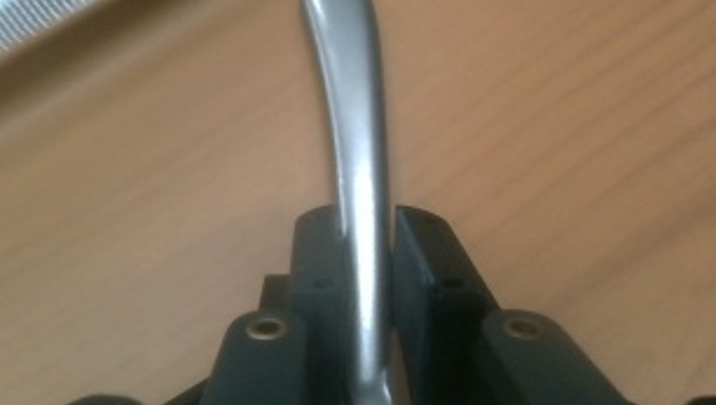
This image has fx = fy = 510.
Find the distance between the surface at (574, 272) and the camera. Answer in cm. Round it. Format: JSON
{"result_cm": 13}
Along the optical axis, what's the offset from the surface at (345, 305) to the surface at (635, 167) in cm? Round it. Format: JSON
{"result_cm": 6}
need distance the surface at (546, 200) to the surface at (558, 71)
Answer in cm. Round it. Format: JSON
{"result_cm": 4}
